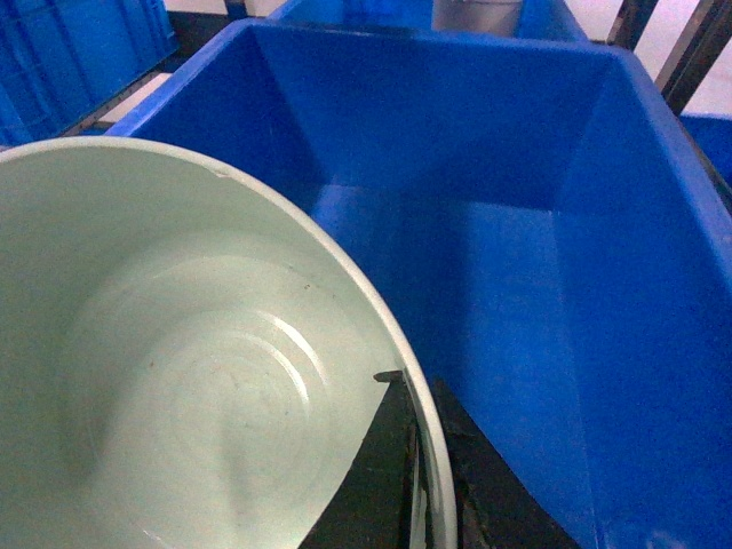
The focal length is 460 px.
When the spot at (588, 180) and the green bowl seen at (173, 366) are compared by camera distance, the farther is the spot at (588, 180).
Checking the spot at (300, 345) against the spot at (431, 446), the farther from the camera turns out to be the spot at (300, 345).
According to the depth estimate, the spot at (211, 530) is 0.112 metres from the camera.
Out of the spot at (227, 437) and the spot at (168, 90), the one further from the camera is the spot at (168, 90).
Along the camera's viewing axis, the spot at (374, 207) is 0.500 metres out.
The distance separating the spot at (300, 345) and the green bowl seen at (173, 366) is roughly 0.034 metres.
